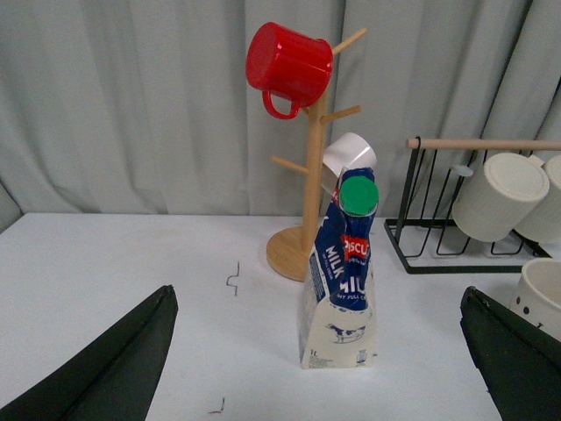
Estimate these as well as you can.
Operator: Estimate depth: the milk at (342, 281). Report lengths in cm.
Robot: Approximately 25.8 centimeters
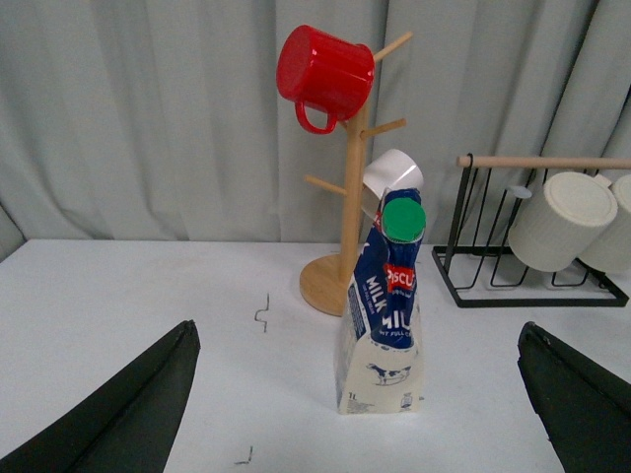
Operator: Estimate depth: the milk at (385, 315). Report lengths in cm.
Robot: Approximately 25.9 centimeters
